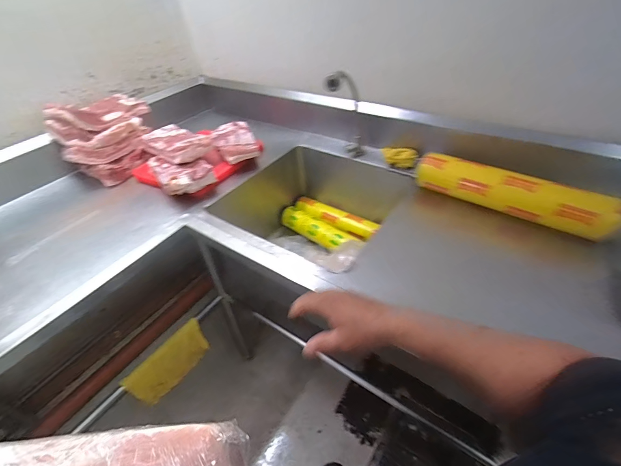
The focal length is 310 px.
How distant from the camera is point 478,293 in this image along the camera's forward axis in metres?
0.795

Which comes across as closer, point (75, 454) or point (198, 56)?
point (75, 454)

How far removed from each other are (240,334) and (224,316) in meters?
0.113

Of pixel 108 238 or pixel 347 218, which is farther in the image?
pixel 347 218

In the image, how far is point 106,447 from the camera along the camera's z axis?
0.238 meters

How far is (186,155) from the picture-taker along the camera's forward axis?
100.1cm

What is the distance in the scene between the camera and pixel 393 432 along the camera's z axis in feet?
4.140

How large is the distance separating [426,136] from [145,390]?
1252 millimetres

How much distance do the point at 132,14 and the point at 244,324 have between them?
1342mm

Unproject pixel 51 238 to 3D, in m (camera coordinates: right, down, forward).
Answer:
(-0.815, 0.017, 0.984)

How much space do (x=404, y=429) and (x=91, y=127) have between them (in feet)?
5.292

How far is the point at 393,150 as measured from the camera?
1.037m

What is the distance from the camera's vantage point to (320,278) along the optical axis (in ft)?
2.373

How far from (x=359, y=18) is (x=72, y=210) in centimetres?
114.9

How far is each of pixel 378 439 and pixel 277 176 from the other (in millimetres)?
1121

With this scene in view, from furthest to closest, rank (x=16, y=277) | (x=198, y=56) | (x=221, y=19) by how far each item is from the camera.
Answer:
(x=198, y=56) → (x=221, y=19) → (x=16, y=277)

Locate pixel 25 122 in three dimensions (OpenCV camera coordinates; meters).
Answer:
(-0.986, -0.382, 1.083)

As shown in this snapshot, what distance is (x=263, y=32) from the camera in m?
1.252

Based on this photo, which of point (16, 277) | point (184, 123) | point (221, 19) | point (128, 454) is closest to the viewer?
point (128, 454)

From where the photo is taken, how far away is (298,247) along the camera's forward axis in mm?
1221

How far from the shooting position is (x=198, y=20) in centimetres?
132.0

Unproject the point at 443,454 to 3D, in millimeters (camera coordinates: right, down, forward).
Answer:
(506, 845, 1193)

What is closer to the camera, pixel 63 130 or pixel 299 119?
pixel 63 130
